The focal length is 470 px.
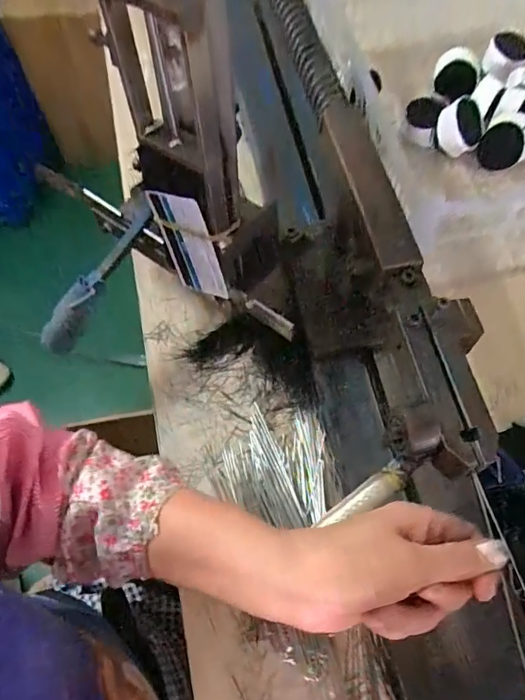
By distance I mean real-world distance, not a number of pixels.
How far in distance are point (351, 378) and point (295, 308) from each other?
0.10 metres

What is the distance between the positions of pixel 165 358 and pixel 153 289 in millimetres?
76

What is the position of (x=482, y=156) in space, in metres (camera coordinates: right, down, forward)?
(0.245, -0.198, 0.588)

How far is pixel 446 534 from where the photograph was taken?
23.8 cm

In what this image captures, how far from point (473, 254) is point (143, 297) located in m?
0.34

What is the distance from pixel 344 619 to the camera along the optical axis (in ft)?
0.72

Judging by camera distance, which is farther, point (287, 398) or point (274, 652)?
point (287, 398)

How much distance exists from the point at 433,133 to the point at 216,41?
0.40 m

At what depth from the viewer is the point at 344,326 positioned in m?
0.46

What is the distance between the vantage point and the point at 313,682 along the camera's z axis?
12.35 inches

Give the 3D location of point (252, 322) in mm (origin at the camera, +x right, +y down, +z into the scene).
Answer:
(-10, -19, 506)

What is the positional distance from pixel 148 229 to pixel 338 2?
1.293 ft

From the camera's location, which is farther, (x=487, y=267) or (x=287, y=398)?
(x=487, y=267)

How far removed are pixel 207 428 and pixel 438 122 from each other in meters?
0.43

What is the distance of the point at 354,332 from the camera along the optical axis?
455 millimetres

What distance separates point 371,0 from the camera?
2.190 ft

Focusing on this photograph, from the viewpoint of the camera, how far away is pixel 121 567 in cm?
26.6

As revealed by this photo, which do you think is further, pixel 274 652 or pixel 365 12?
pixel 365 12

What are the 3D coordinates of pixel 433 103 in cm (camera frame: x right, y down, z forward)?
(19.2, -25.6, 60.9)

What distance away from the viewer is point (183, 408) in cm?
46.1

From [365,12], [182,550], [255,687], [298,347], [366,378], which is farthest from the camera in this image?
[365,12]

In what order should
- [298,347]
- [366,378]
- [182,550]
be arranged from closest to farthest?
[182,550], [366,378], [298,347]

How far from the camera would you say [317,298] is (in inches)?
19.00
